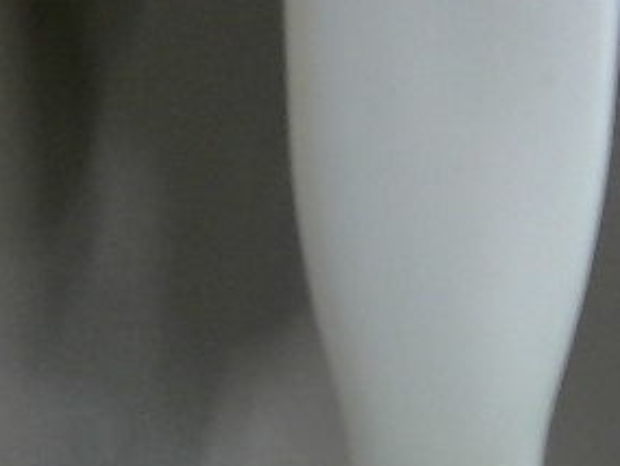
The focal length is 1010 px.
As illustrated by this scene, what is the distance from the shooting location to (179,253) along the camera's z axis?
0.657 feet

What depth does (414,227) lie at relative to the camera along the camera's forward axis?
10.0 centimetres

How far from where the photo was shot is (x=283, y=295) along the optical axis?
0.21 m

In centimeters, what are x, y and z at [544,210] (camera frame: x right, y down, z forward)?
(2.4, -0.2, 10.1)

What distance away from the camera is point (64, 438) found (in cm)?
20.5

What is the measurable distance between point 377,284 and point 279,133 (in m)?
0.10

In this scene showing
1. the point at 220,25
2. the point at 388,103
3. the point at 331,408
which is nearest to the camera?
the point at 388,103

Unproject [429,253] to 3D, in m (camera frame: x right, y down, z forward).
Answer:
(0.012, 0.002, 0.100)

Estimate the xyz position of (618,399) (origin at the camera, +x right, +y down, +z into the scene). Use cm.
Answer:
(7.1, 3.8, 22.9)

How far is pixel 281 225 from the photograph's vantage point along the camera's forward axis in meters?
0.20

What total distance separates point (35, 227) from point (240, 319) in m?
0.04

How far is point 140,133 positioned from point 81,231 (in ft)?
0.07

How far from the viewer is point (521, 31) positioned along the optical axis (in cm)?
9.6

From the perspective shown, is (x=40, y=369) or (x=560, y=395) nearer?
(x=40, y=369)

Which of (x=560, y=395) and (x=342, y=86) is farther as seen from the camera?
(x=560, y=395)

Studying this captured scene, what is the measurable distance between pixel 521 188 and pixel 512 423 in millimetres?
25

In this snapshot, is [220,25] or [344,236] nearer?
[344,236]

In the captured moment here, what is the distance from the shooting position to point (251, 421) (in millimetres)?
212

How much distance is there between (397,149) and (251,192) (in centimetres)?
10.3

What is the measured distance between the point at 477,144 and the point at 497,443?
0.03 meters

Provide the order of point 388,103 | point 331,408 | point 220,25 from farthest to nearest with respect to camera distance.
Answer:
point 331,408, point 220,25, point 388,103

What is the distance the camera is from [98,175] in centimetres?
19.4

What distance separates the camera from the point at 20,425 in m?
0.20
